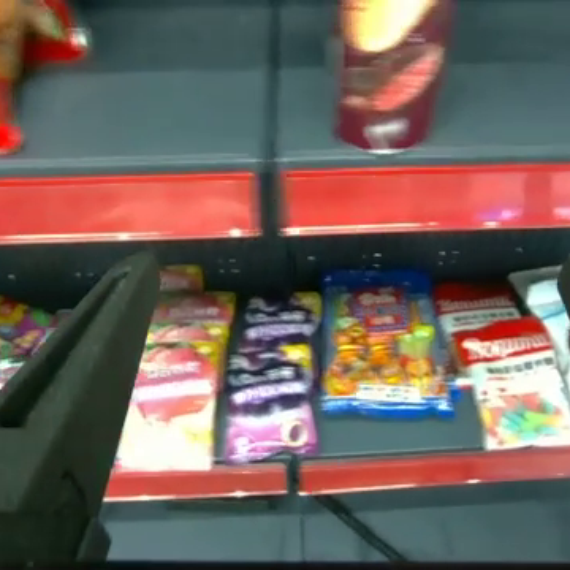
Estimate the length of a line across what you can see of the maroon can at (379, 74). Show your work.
Actual size ≈ 5.8 cm
Edges: (339, 74), (440, 76)
Size in the image = √((440 − 339)² + (76 − 74)²) = 101 px
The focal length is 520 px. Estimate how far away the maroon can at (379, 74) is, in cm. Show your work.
Distance = focal length × actual size ÷ size in the image = 520 × 5.8 ÷ 101 = 29.9 cm
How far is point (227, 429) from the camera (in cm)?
64.0
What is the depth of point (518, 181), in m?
0.326
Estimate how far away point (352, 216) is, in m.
0.327
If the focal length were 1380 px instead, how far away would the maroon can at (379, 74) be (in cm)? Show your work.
Distance = focal length × actual size ÷ size in the image = 1380 × 5.8 ÷ 101 = 79.2 cm
